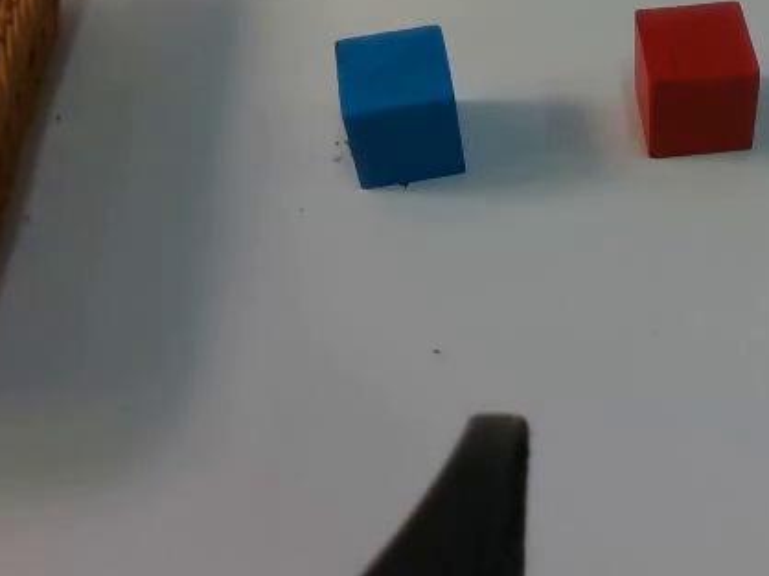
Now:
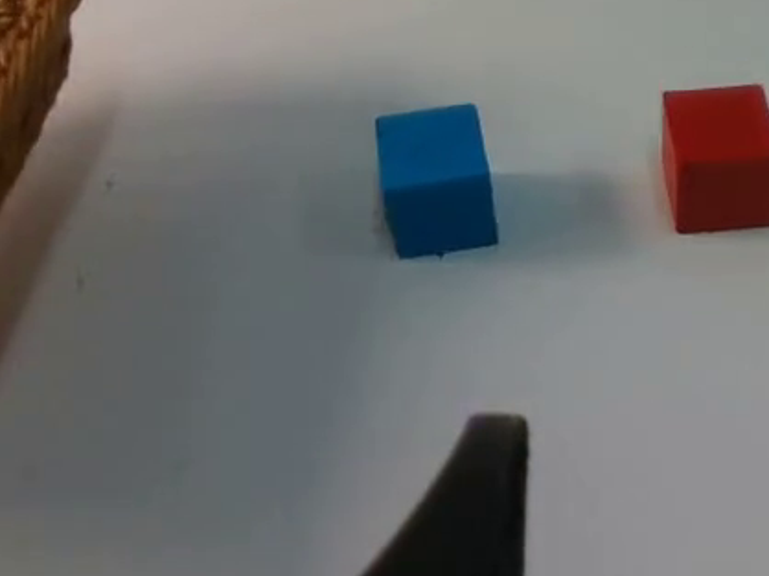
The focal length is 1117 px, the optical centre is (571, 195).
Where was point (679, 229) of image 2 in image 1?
[652, 153]
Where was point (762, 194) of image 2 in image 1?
[738, 115]
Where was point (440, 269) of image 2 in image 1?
[406, 198]
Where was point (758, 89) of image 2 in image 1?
[735, 6]
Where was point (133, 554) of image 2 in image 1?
[91, 491]
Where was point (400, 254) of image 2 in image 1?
[363, 184]
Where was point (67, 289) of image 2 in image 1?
[19, 223]
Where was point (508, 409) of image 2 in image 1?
[476, 339]
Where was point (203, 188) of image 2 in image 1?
[159, 118]
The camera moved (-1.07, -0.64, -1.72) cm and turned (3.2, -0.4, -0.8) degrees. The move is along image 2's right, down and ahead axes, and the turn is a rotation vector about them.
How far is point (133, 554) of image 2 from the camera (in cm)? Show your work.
Match in image 1: (91, 491)
Lens distortion: small
With the camera's turn undone = (91, 491) rotated by (-3.2, 0.4, 0.8) degrees = (88, 551)
Disparity in x = 88 - 133 = -45 px
Pixels from centre = 88 - 571 = -483 px
Depth = (focal length · move right - pixels from centre · move ahead) / disparity = (1117 · (-1.07) - (-483) · (-1.72)) / (-45) = (-1195.19 - 830.76) / (-45) = -2025.95 / (-45) = 45.0 cm
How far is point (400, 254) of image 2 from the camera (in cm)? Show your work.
Match in image 1: (363, 184)
Lens distortion: small
With the camera's turn undone = (363, 184) rotated by (-3.2, 0.4, 0.8) degrees = (371, 244)
Disparity in x = 371 - 400 = -29 px
Pixels from centre = 371 - 571 = -200 px
Depth = (focal length · move right - pixels from centre · move ahead) / disparity = (1117 · (-1.07) - (-200) · (-1.72)) / (-29) = (-1195.19 - 344) / (-29) = -1539.19 / (-29) = 53.1 cm
